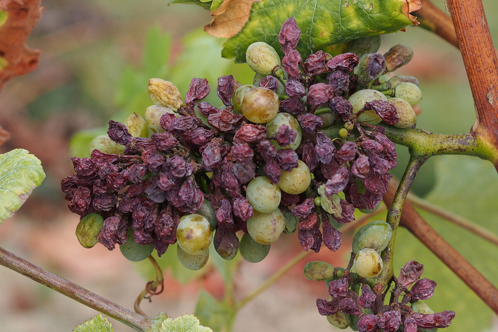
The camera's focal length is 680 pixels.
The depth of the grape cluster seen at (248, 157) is 24.0 cm.
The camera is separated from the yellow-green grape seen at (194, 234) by 24.6 cm.
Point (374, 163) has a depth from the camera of 24.5 cm.
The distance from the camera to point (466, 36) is 26.8 cm.
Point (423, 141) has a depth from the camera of 27.3 cm.
